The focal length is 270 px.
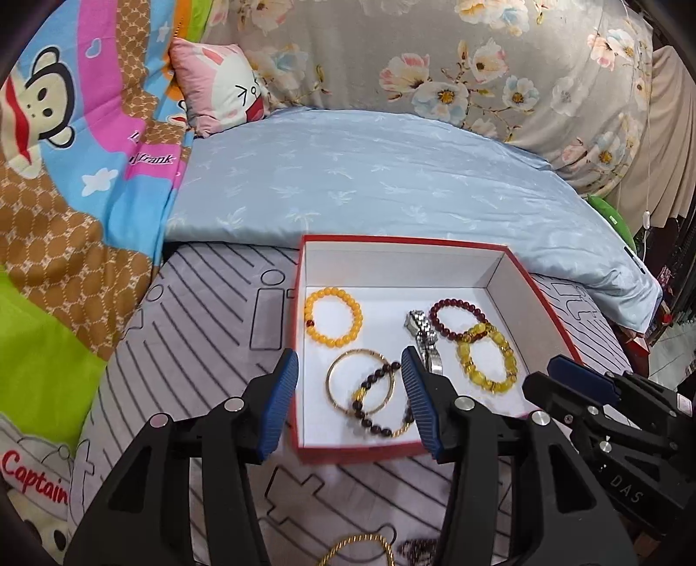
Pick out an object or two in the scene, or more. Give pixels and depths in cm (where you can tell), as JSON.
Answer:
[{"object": "light blue quilt", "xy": [370, 174], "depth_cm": 43.8}, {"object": "dark red bead bracelet", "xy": [457, 318]}, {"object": "yellow bead bracelet", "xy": [487, 362]}, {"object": "silver watch", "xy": [424, 335], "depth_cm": 24.1}, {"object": "gold bangle", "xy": [335, 383]}, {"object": "orange bead bracelet", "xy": [333, 317]}]

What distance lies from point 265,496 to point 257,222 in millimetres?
278

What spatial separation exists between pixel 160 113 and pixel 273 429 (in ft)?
2.338

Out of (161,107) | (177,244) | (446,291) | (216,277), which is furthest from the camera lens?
(161,107)

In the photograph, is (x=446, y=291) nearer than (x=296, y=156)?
Yes

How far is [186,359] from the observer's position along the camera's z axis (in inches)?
7.79

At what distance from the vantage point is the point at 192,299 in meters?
0.248

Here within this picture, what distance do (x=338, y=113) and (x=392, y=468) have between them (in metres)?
0.980

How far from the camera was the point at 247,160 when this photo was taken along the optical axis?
448 mm

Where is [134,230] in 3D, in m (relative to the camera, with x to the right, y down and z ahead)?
(-0.275, -0.067, 0.258)

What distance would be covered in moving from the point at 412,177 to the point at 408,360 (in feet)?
1.397

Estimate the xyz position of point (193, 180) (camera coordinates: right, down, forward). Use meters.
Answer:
(-0.261, -0.173, 0.374)

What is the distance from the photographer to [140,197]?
0.280m

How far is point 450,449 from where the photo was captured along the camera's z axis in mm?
61

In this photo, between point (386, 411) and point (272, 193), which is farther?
point (272, 193)

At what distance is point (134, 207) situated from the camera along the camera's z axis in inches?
10.62

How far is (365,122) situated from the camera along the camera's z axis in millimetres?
782

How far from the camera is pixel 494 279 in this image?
29.3cm
